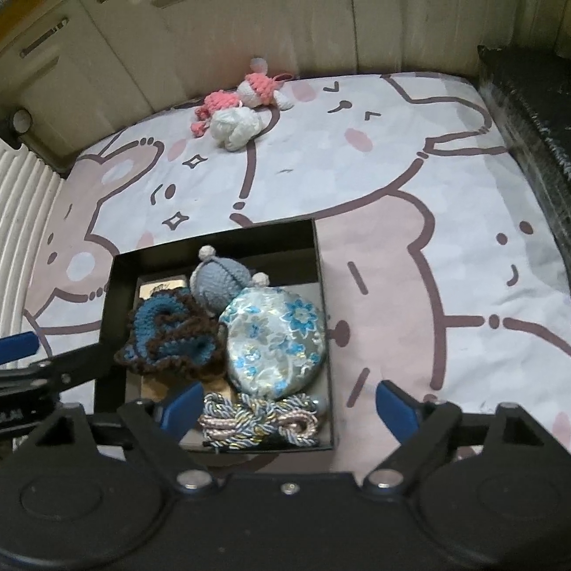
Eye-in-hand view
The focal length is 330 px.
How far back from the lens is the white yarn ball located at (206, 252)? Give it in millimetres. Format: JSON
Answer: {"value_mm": 272}
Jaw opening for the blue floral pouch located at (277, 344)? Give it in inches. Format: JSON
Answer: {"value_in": 3.1}
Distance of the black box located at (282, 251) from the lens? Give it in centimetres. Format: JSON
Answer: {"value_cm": 29.4}
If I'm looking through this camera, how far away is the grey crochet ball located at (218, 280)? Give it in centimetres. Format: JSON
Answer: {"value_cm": 26.6}
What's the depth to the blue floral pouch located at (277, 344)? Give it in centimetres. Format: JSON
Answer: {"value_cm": 25.5}
